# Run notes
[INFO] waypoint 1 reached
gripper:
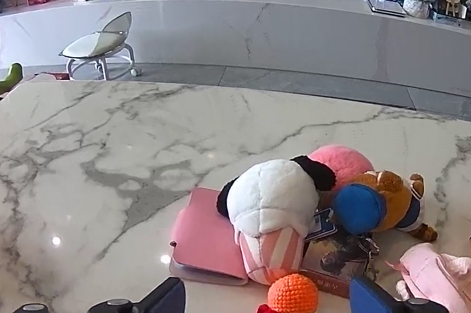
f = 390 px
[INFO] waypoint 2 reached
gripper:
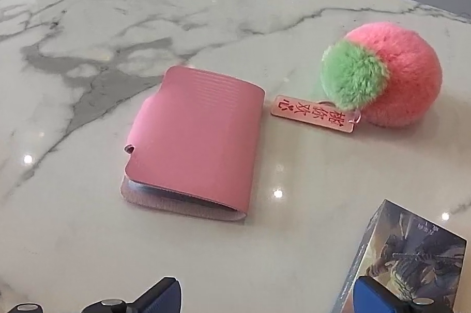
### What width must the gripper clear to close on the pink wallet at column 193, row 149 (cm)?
Somewhere near 7.7 centimetres.

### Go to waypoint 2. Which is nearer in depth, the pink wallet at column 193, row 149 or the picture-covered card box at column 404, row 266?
The picture-covered card box is nearer the lens.

